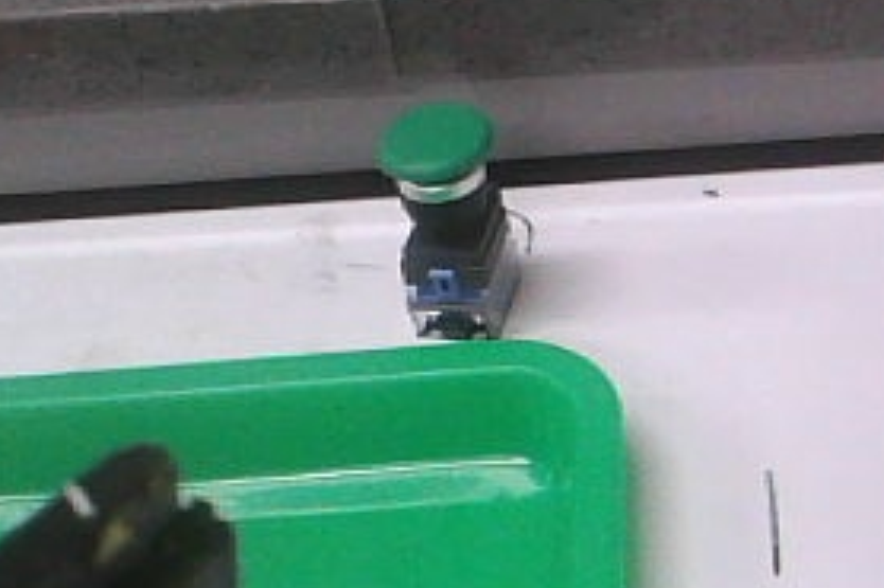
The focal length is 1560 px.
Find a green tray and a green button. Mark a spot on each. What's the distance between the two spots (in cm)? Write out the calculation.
Green tray: at (427, 497), depth ≈ 46.8 cm
Green button: at (440, 141), depth ≈ 49.6 cm
Offset across the image ≈ 10.6 cm
Depth offset = 49.6 - 46.8 = 2.8 cm
Straight-line distance = √(offset across the image² + depth offset²) = √(10.6² + 2.8²) = 11.0 cm
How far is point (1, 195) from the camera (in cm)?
60.2
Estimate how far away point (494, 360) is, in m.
0.472
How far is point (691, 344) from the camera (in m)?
0.516
